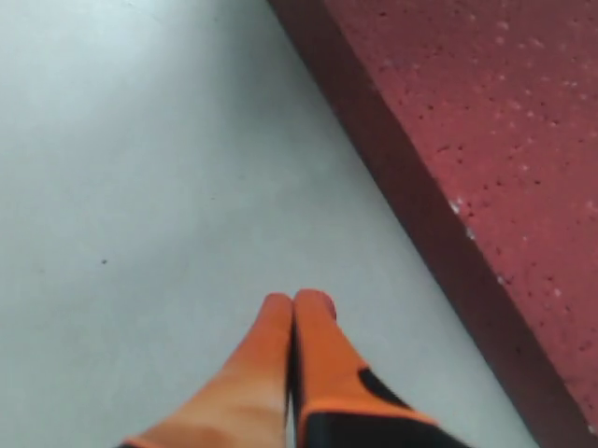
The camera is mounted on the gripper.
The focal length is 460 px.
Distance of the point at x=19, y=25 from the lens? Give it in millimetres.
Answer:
181 mm
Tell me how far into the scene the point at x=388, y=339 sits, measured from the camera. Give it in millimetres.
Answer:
168 mm
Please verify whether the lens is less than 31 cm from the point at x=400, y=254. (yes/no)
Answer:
Yes
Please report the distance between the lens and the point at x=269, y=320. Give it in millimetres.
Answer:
98 mm
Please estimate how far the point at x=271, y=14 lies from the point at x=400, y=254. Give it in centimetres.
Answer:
10.8 cm
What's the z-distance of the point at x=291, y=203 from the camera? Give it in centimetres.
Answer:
17.5 cm
